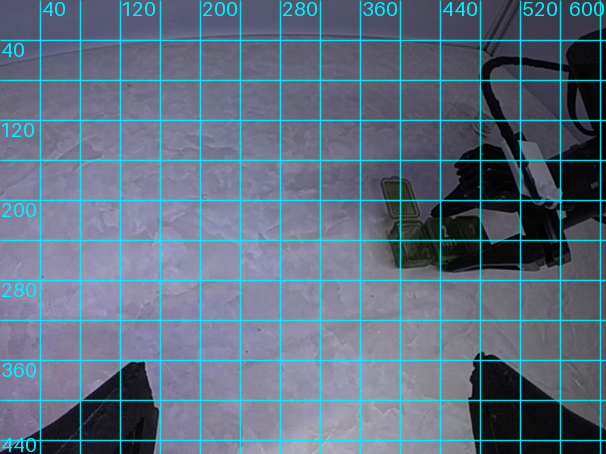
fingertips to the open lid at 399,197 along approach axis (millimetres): 237
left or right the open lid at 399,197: right
